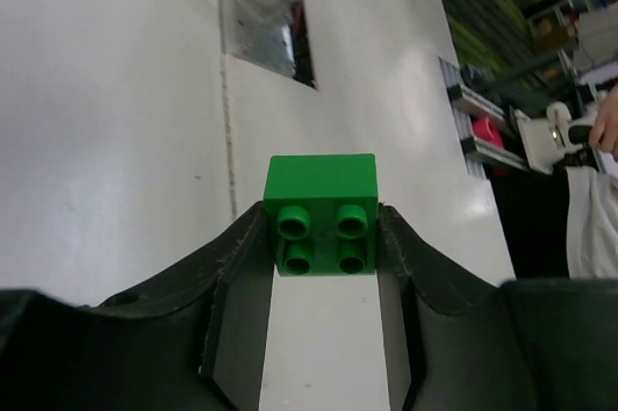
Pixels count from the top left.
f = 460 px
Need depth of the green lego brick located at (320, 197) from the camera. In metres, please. Around 0.125 metres.
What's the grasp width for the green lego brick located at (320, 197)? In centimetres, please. Maybe 3.1 centimetres.
